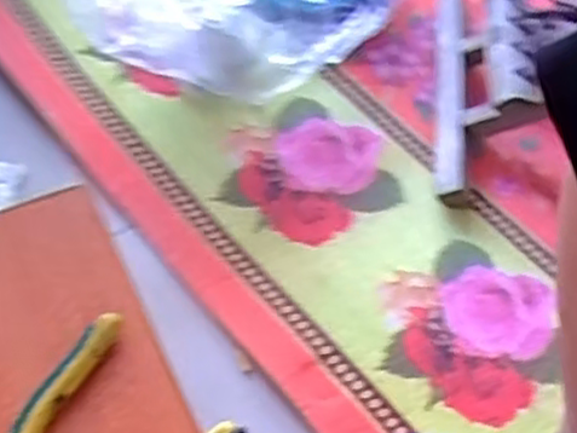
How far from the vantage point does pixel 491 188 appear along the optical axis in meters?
0.842

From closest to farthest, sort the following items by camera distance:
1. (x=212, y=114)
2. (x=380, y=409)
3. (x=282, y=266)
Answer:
(x=380, y=409)
(x=282, y=266)
(x=212, y=114)

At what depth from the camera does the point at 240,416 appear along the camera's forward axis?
70.5cm

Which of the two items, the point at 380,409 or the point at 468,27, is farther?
the point at 468,27

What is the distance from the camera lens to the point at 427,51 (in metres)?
0.941

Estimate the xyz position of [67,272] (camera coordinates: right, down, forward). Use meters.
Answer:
(-0.129, 0.033, 0.514)

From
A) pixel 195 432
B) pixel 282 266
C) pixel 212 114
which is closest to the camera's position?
pixel 195 432

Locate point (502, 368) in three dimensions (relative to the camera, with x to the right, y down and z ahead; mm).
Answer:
(181, 129, 741)

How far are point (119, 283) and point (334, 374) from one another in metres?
0.276

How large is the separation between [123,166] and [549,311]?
405 mm

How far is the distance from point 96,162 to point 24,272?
0.323 m

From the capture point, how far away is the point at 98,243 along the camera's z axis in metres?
0.522

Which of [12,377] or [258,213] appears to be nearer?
[12,377]

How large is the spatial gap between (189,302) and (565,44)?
45.5 centimetres

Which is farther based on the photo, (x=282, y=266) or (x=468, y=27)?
(x=468, y=27)

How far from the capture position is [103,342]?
1.587 feet

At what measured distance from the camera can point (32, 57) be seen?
88.3 cm

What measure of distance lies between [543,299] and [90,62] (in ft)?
1.588

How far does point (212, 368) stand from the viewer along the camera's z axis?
0.721 metres

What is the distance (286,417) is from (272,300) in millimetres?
108

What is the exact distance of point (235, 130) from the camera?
872 mm

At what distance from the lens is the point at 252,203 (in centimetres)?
82.1

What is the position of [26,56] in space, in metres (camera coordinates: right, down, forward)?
(-0.257, -0.156, 0.881)
